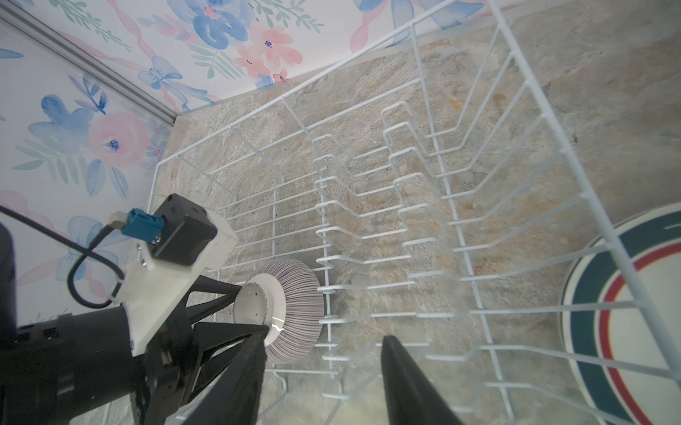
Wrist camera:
Input: How far are the pink-striped ribbed bowl located at [300, 294] and point [391, 253] from each other? Round it. Spell it out.
Output: Eleven centimetres.
Input: From the camera's point of view, is the pink-striped ribbed bowl located at [300, 294] more than 20 centimetres away? Write 1 for yes and 0 for no.
Output: 1
Input: Guess how far point [252, 69] is from the lens. Round it. Spell it out.
Output: Fifty centimetres.
Input: am i right that point [391, 253] is further from camera than point [52, 91]
Write 1 for yes and 0 for no.
Output: 0
Input: Of point [259, 164] and point [447, 260], which sits deeper in the scene?
Output: Point [259, 164].
